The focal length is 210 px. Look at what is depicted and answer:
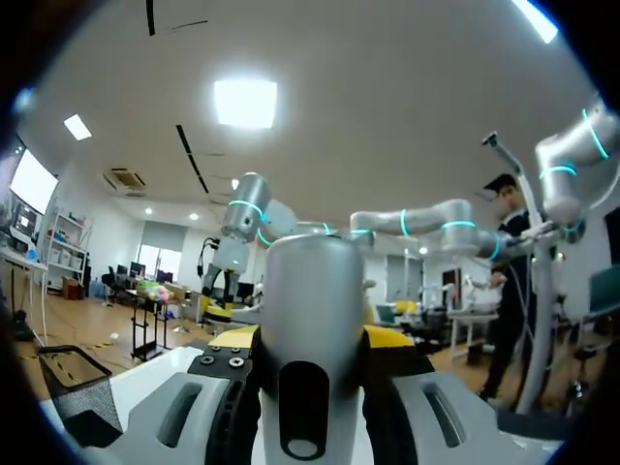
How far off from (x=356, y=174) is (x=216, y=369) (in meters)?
2.922

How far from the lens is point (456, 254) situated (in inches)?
22.34

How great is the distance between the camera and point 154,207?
3741 millimetres

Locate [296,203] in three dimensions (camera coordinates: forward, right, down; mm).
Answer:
(3709, -327, -654)

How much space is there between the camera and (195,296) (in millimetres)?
4171

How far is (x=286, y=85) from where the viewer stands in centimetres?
144.5

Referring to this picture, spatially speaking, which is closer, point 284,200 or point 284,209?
point 284,209

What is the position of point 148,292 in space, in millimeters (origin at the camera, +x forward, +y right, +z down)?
(1465, -1616, 510)

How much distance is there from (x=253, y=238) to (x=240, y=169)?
2584 mm

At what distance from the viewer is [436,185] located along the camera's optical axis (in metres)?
2.678

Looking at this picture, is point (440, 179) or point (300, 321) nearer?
point (300, 321)

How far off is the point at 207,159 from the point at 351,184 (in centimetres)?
214.0

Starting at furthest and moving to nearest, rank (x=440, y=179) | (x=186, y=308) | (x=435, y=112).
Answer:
(x=186, y=308), (x=440, y=179), (x=435, y=112)

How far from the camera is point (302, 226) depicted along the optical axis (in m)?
0.687

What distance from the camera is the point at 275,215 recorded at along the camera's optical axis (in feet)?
1.878

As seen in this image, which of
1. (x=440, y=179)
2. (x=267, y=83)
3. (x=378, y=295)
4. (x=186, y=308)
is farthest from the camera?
(x=378, y=295)

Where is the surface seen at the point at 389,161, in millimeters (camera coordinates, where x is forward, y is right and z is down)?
(2362, 956, -1000)

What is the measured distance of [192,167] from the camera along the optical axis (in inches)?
101.59

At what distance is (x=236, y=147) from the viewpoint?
2270 millimetres

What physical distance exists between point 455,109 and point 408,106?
0.525 metres

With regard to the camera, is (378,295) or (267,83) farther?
(378,295)

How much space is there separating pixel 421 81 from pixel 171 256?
5.890m

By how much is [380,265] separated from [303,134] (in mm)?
4072
